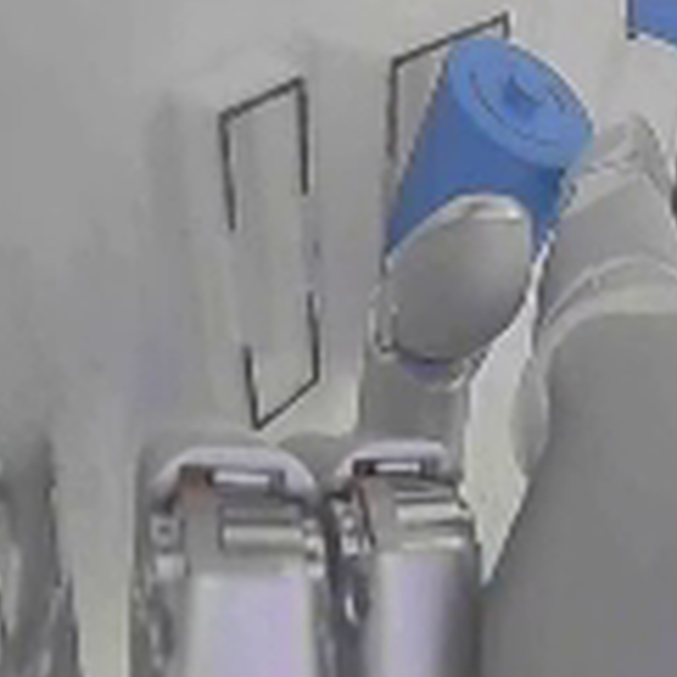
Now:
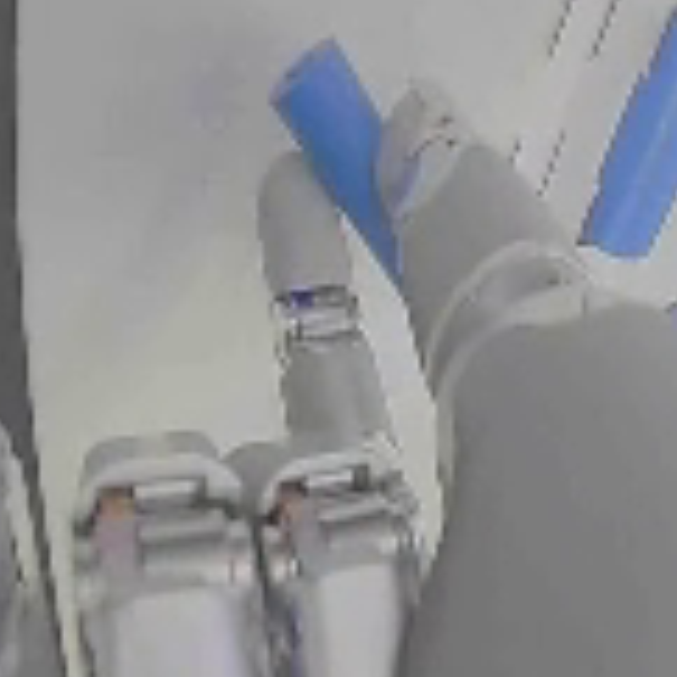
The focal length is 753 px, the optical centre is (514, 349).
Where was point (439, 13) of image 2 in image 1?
[76, 273]
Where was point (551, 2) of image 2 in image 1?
[240, 155]
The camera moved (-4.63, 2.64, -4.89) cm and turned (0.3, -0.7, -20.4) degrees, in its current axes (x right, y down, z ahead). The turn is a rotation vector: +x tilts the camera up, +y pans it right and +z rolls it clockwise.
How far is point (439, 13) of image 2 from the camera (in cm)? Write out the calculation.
Same point in image 1: (76, 273)
Lens distortion: too large to triangulate
Depth by eye ≈ 16.2 cm
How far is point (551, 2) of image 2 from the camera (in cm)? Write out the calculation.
Same point in image 1: (240, 155)
Lens distortion: too large to triangulate
Depth by eye ≈ 18.5 cm
